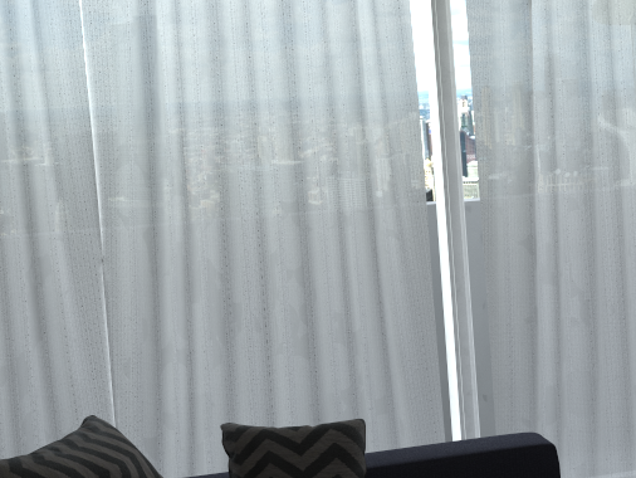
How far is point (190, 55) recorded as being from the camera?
3.77m

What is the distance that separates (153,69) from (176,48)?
11 cm

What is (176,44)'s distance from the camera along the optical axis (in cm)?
372

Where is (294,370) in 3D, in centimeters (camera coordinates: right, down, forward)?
(-8, 45, 387)

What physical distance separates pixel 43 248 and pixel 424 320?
1300 millimetres

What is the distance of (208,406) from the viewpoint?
3.84 m

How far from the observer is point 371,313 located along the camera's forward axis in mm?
3874

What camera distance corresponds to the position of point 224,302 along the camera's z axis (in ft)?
12.3

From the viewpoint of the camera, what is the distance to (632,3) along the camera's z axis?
3.91 m

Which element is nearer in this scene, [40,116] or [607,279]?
[40,116]

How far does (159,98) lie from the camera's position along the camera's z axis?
146 inches

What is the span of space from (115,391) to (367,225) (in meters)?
1.00

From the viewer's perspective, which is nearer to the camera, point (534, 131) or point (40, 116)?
point (40, 116)

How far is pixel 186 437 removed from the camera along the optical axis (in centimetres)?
379

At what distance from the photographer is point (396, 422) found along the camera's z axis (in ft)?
12.7

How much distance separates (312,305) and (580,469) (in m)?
1.16

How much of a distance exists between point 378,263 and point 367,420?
0.56 meters

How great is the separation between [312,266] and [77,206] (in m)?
0.79

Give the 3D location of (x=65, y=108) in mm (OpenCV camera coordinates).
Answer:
(-816, -425, 3699)

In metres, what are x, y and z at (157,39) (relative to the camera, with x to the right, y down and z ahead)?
(-0.53, -0.66, 3.72)
